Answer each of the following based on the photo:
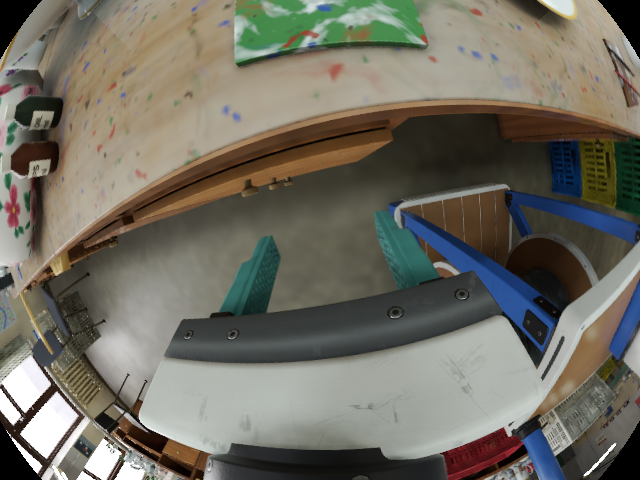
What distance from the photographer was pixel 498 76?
0.267ft

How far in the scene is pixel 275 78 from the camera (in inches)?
3.82

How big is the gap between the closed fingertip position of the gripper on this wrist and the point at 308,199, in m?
0.764

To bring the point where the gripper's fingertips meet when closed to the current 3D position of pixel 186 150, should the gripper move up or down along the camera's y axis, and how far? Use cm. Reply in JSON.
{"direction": "up", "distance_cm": 5.2}

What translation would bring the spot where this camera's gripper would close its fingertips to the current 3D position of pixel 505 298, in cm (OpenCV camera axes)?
(24.2, 8.0, 6.1)

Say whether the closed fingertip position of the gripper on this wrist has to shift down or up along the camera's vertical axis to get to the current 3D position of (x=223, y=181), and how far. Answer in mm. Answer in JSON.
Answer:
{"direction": "up", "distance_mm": 85}

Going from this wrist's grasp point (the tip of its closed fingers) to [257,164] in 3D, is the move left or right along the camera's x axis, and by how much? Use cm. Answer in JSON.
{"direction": "left", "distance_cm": 9.3}

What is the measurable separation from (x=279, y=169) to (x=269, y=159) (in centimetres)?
6.4

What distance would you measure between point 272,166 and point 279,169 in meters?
0.063

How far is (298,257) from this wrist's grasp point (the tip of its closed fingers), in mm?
831

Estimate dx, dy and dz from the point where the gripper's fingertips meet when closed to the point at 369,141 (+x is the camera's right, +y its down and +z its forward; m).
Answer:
(0.064, -0.131, 0.123)

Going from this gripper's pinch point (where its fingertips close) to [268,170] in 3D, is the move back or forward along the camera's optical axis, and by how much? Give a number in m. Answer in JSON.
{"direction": "forward", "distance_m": 0.168}

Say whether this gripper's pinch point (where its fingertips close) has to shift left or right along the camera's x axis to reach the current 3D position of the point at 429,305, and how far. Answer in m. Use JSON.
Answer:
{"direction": "right", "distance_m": 0.027}

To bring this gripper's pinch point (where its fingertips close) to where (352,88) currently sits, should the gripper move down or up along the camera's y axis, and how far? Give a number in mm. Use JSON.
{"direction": "up", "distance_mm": 77}

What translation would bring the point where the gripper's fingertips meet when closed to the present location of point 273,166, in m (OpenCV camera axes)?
(-0.069, -0.100, 0.142)

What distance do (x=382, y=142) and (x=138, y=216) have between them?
45.8 cm

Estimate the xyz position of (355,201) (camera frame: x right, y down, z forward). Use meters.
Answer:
(0.145, -0.157, 0.886)

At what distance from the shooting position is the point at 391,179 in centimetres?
84.8

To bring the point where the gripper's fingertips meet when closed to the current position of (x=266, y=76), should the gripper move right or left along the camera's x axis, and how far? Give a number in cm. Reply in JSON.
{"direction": "left", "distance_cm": 3.3}

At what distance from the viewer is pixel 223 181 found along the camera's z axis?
1.000 ft
